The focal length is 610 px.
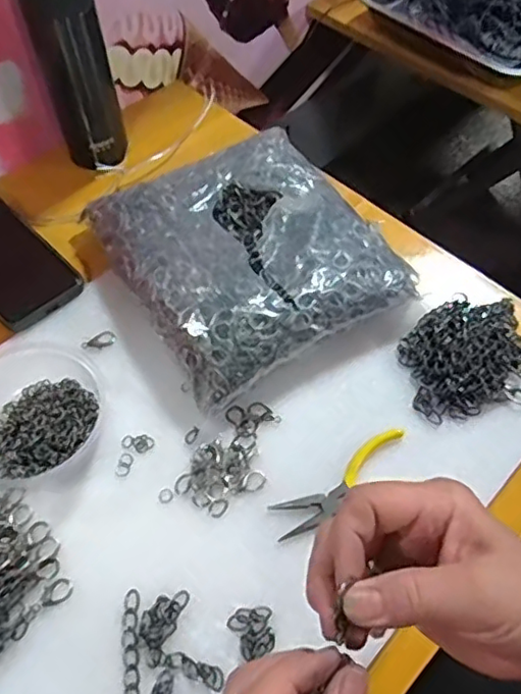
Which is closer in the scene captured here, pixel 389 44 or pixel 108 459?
pixel 108 459

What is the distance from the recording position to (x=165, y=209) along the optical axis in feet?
1.875

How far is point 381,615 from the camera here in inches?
10.47

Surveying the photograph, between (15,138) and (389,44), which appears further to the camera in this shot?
(389,44)

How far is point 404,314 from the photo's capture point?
1.770 ft

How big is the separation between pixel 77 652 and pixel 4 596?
64mm

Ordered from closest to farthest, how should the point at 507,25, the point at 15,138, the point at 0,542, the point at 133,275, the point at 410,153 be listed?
the point at 0,542 < the point at 133,275 < the point at 15,138 < the point at 507,25 < the point at 410,153

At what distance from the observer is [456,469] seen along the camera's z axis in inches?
18.95

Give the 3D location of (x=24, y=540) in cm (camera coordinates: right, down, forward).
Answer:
(-16.8, 13.8, 44.4)

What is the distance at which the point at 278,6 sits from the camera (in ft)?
2.639

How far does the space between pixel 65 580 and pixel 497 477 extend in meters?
0.330

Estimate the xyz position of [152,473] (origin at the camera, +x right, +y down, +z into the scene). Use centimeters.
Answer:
(-8.3, 9.7, 47.6)

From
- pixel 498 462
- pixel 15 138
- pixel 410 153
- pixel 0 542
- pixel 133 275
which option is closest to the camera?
pixel 0 542

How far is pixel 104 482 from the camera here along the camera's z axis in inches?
18.53

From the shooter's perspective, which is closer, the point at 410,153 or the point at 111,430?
the point at 111,430

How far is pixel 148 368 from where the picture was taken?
52.4 cm

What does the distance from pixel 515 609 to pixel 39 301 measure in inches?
18.19

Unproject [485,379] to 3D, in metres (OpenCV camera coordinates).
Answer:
(0.186, 0.027, 0.502)

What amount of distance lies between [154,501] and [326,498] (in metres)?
0.129

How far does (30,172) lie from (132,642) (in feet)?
1.635

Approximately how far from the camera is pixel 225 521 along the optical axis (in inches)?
17.90

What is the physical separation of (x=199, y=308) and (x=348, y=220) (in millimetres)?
170

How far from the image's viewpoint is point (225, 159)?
62.2 centimetres
